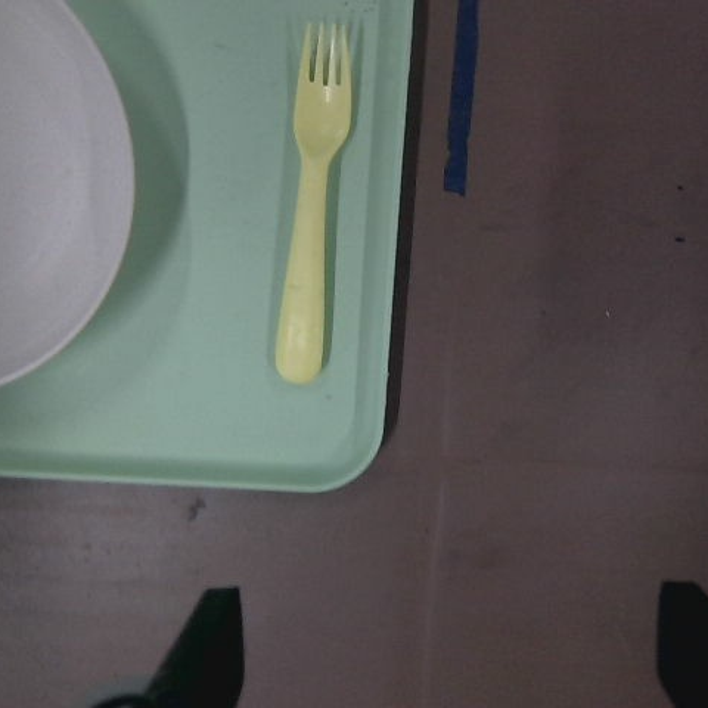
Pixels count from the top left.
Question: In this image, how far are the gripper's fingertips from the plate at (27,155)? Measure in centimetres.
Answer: 27.5

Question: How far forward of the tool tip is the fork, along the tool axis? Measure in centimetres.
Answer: 16.6

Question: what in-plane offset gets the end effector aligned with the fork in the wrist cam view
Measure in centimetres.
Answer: left by 4.4; up by 16.1

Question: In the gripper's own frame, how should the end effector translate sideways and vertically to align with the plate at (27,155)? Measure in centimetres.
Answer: left by 17.9; up by 13.0

